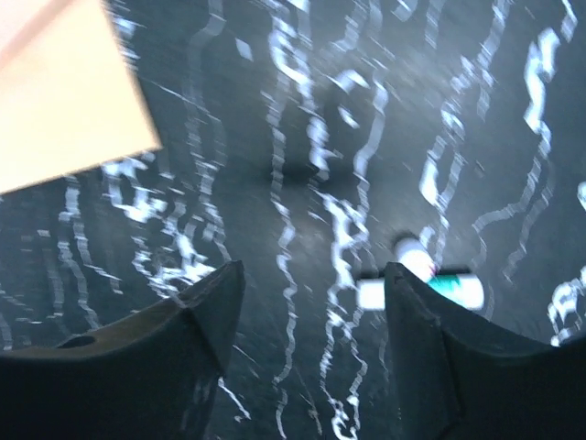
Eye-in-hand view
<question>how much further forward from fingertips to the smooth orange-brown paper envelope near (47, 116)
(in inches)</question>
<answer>4.6 in</answer>
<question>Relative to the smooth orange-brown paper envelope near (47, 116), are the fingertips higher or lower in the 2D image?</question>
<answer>lower</answer>
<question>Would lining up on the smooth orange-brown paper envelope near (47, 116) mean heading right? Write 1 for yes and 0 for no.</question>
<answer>0</answer>
